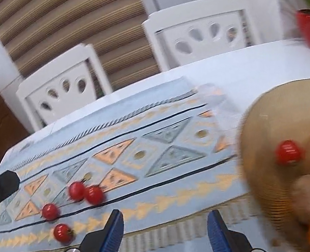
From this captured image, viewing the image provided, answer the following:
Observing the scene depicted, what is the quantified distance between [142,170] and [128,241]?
0.109m

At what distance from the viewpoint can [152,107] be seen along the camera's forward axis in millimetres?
416

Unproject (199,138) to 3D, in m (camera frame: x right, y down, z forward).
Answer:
(0.066, 0.017, 0.305)

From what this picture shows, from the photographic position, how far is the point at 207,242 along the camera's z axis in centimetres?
18.4

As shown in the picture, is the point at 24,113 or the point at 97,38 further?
the point at 24,113

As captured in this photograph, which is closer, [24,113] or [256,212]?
[256,212]

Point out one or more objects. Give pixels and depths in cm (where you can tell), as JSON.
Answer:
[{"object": "patterned runner", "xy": [130, 156], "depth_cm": 32.8}, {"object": "amber glass bowl", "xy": [282, 102]}]

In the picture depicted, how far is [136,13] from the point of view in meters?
1.549

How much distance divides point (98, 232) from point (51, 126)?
630 millimetres

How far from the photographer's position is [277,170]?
21.9 cm

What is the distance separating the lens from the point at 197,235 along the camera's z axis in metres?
0.194

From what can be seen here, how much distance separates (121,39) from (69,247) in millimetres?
1695

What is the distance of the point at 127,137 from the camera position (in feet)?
1.206

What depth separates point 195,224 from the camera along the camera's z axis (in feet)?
0.674

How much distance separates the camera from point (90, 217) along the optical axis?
0.877 ft

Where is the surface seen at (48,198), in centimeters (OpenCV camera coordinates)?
(-19.9, 12.5, 33.1)

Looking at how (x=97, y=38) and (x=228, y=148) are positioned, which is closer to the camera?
(x=228, y=148)

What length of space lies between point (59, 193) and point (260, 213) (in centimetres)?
32.0
